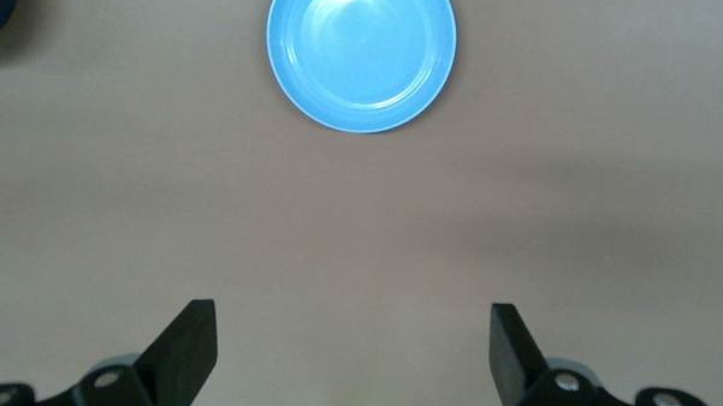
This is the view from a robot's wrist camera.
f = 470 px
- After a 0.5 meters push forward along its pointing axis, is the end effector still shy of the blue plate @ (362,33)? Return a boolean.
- False
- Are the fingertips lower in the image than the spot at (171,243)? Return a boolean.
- True
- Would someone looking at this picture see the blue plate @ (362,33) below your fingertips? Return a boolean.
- False
